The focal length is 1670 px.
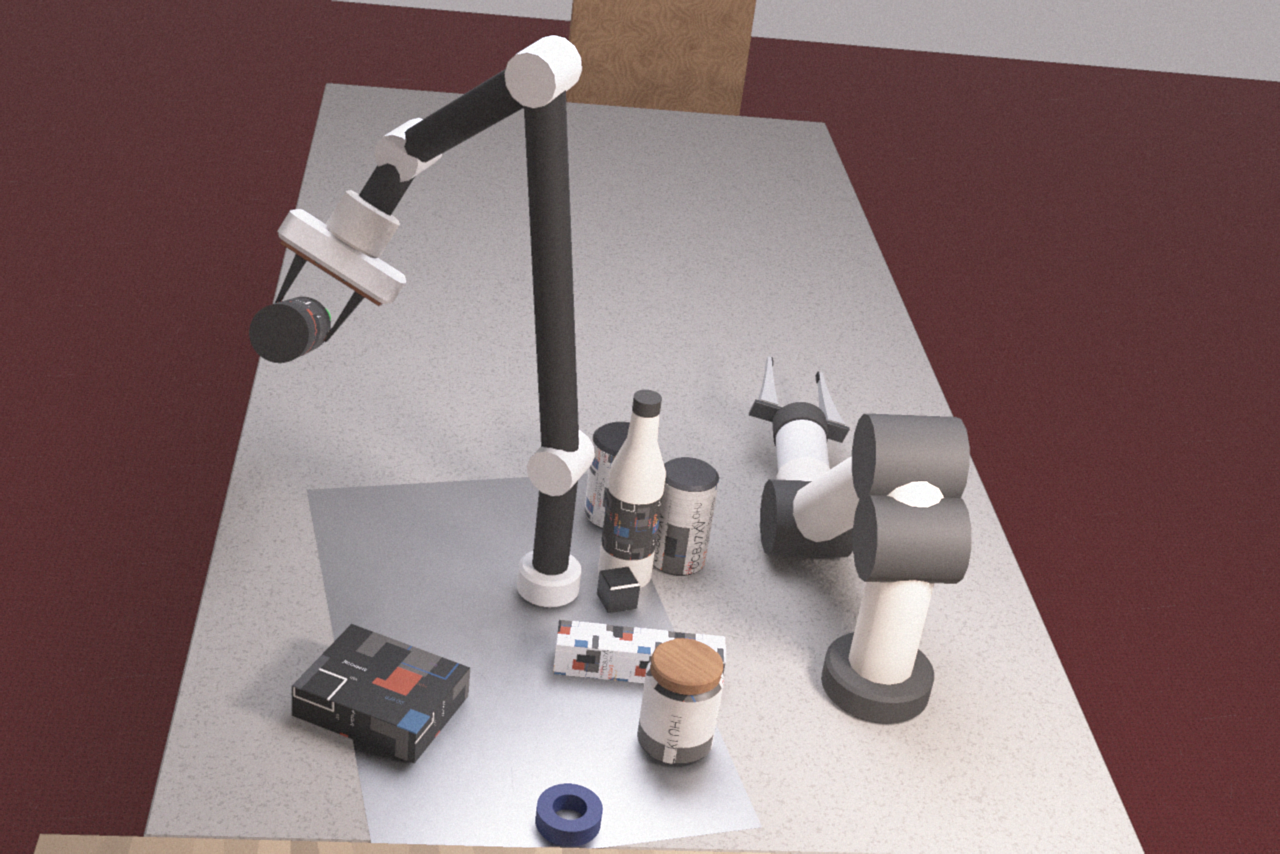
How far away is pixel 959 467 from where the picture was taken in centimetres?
162.3

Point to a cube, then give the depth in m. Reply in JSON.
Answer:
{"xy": [618, 589], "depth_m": 1.790}

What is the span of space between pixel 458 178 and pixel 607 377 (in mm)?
653

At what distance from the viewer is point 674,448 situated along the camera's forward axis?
2103 mm

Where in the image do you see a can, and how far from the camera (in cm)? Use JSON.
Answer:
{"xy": [685, 516], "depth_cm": 182.9}

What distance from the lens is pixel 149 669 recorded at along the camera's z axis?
9.289 feet

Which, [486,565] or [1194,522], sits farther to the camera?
[1194,522]

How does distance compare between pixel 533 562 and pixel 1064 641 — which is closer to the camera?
pixel 533 562

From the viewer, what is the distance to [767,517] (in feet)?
6.270

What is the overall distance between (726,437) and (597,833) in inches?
28.64

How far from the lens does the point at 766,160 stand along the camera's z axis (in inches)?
115.98

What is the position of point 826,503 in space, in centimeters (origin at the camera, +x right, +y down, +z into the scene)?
(19.9, 8.2, 178.4)

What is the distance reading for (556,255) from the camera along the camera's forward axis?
1607 millimetres

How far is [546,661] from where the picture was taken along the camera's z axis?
5.659 ft

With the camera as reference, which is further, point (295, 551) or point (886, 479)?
point (295, 551)

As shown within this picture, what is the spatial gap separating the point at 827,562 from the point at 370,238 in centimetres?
63.8

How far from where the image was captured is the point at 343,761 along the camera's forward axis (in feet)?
5.151

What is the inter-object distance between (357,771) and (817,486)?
578 mm

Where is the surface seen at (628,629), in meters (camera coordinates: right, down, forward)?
(-0.012, 0.209, 1.721)
